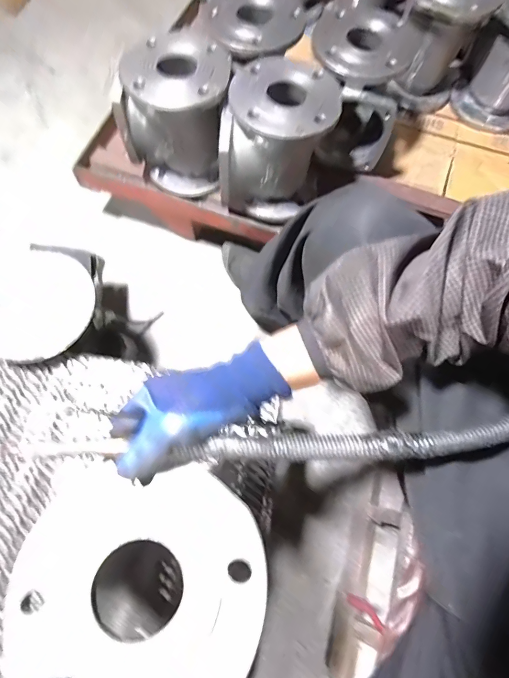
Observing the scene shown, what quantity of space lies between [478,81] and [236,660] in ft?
3.643

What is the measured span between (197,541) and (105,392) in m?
0.305

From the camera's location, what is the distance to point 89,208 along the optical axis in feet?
2.899

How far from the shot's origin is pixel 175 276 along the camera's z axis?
0.831 meters

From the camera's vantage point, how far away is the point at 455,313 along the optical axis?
10.65 inches

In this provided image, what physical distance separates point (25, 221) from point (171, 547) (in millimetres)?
856

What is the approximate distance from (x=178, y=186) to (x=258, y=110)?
0.257 metres

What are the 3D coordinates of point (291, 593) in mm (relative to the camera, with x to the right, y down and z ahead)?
(61, 421, 612)

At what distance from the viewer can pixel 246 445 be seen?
11.67 inches

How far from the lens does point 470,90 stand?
0.862m

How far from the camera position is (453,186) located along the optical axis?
808 mm

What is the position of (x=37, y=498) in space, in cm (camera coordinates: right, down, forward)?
(-27.9, 20.5, 47.6)

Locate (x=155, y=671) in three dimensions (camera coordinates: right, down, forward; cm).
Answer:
(-6.5, 21.8, 24.3)

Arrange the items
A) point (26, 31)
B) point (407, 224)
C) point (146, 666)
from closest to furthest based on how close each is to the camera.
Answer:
1. point (146, 666)
2. point (407, 224)
3. point (26, 31)

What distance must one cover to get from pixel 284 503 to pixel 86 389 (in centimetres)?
38.4

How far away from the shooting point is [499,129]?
0.863 meters

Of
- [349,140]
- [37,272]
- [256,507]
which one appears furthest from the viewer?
[349,140]

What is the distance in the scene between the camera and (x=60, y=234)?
84.9 cm

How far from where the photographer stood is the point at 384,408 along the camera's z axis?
0.365m

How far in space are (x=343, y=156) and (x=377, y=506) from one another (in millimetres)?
680

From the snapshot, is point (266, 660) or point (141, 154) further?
point (141, 154)

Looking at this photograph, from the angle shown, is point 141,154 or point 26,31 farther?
point 26,31
